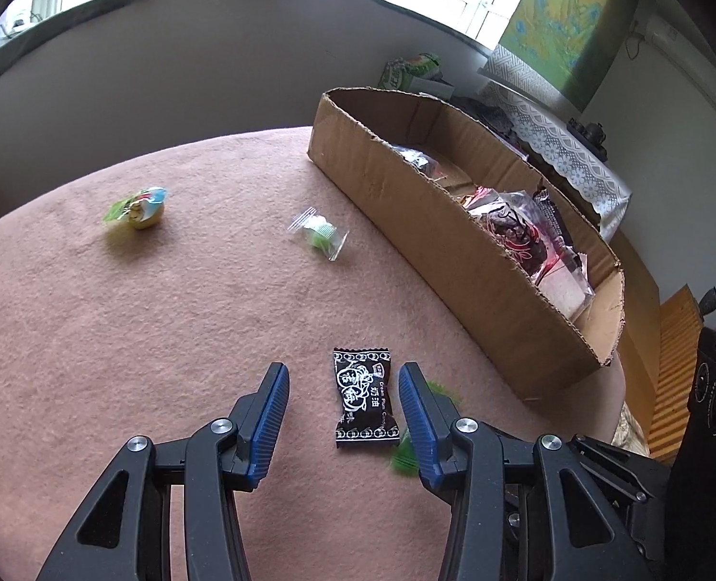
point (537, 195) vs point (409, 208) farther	point (537, 195)
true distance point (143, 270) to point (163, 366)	6.0 cm
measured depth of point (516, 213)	14.0 cm
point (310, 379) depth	13.4 cm
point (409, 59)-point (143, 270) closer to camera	point (143, 270)
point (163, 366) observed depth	11.3 cm
